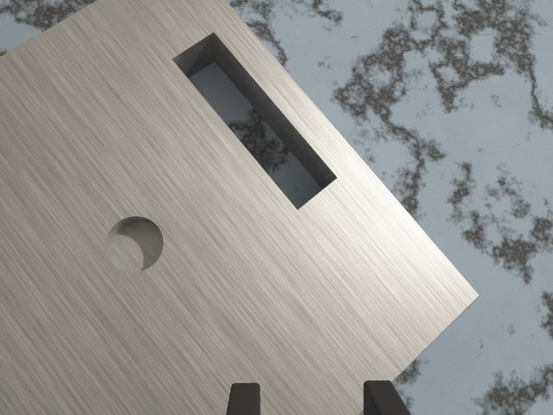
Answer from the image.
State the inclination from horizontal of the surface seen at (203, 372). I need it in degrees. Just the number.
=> 0
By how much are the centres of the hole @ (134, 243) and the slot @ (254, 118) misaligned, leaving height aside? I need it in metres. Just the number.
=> 0.073
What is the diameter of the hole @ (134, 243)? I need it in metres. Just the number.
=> 0.022
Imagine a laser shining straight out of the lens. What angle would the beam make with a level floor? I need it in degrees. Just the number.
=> 76
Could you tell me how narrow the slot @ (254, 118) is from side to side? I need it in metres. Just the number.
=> 0.023
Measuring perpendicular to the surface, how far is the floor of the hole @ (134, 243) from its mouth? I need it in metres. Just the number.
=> 0.012
